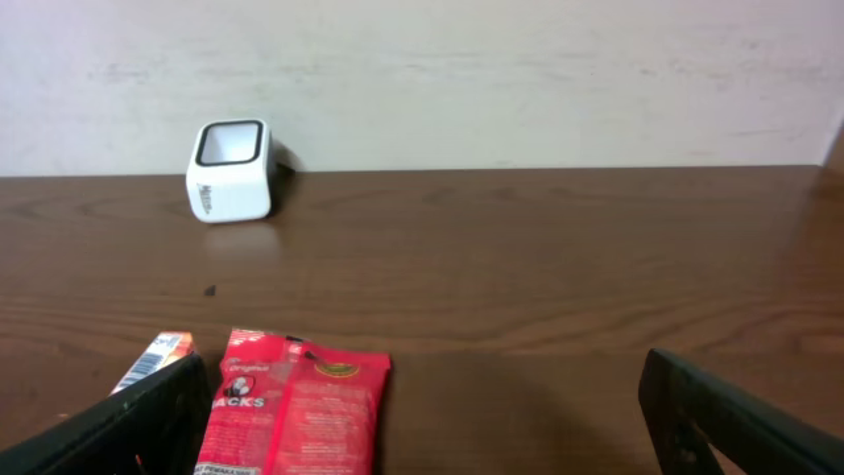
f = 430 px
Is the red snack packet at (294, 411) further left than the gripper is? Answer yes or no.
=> Yes.
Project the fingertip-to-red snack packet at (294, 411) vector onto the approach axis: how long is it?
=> Depth-wise, along the approach, the red snack packet at (294, 411) lies in front of the fingers by 0.103 meters.
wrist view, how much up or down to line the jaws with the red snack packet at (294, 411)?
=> The tool-frame vertical offset from the gripper line to the red snack packet at (294, 411) comes out to 0.116 meters down.
